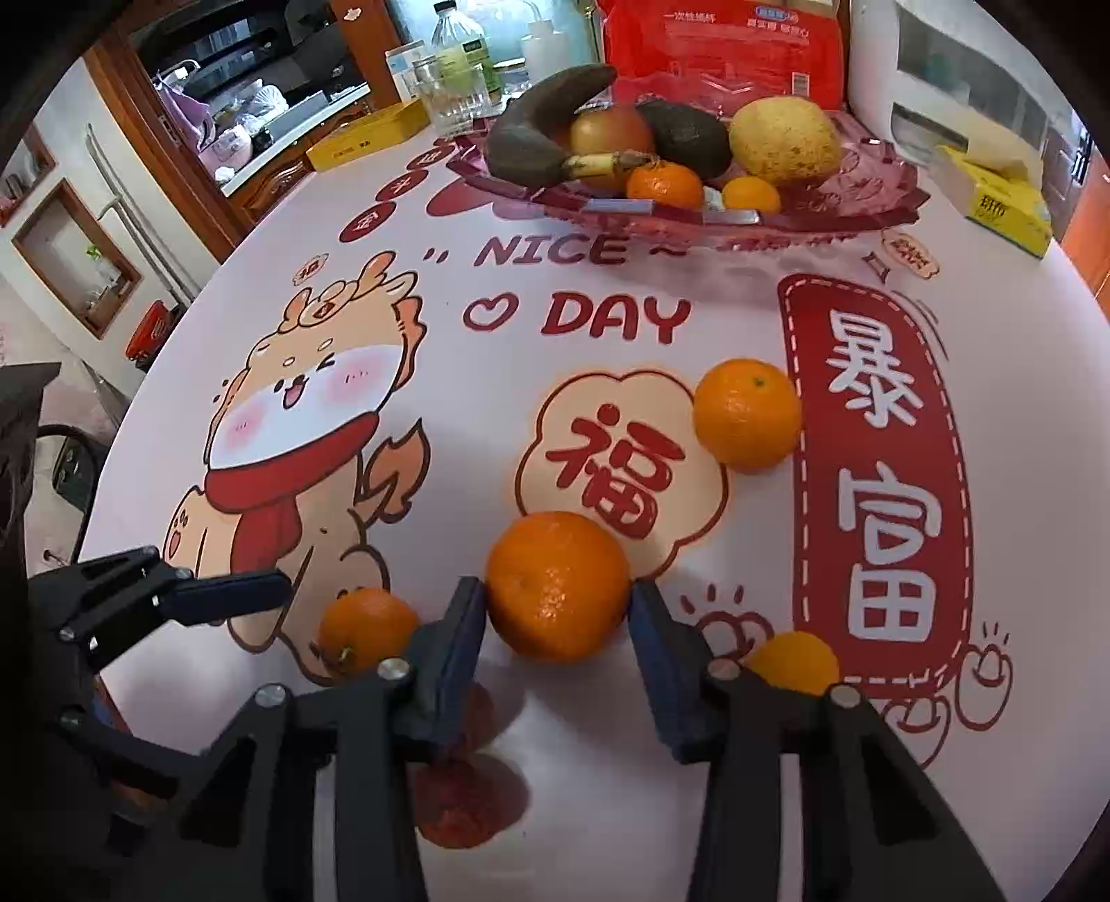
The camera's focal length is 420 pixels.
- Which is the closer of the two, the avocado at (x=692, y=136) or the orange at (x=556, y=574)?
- The orange.
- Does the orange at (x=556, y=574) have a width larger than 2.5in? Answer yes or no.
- No.
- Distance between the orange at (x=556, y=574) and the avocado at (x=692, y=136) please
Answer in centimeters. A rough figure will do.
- 27cm.
